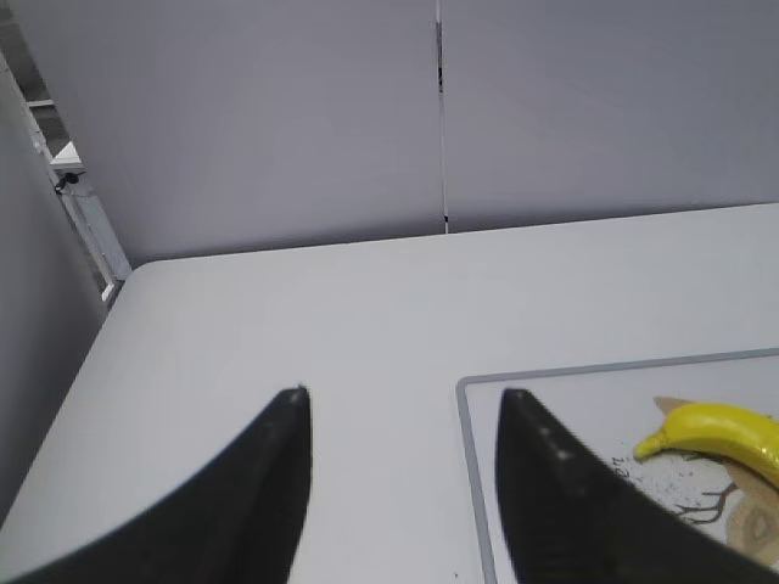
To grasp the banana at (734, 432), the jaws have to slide right.
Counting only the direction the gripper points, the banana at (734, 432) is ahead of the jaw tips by 26.3 centimeters.
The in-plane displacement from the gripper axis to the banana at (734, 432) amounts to 24.0 centimeters right and 18.3 centimeters down.
